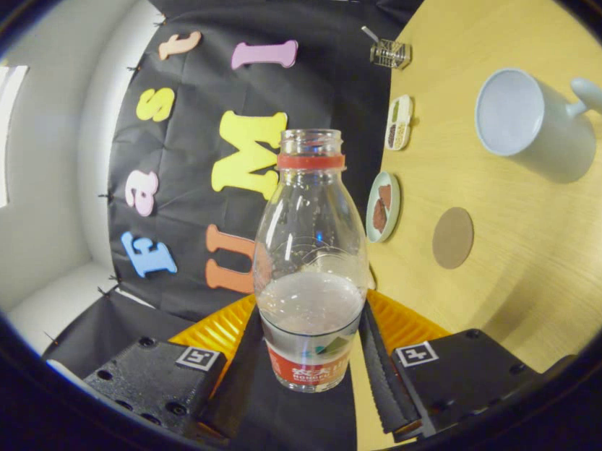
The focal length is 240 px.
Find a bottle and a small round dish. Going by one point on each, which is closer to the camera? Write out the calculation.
Bottle: pixel (311, 256), depth ≈ 9.6 cm
Small round dish: pixel (373, 213), depth ≈ 64.6 cm
Comparison: 9.6 < 64.6
Answer: bottle
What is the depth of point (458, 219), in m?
0.300
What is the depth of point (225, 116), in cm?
86.7
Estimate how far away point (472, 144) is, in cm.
27.6
